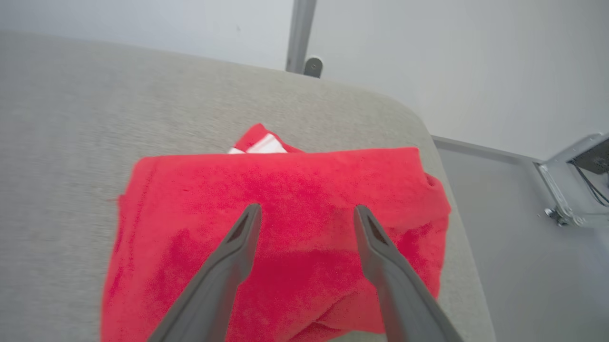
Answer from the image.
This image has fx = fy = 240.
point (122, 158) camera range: 8.3 inches
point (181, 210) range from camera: 6.2 inches
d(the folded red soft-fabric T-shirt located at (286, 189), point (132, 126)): 7.2 inches
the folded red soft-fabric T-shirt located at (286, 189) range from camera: 6.5 inches
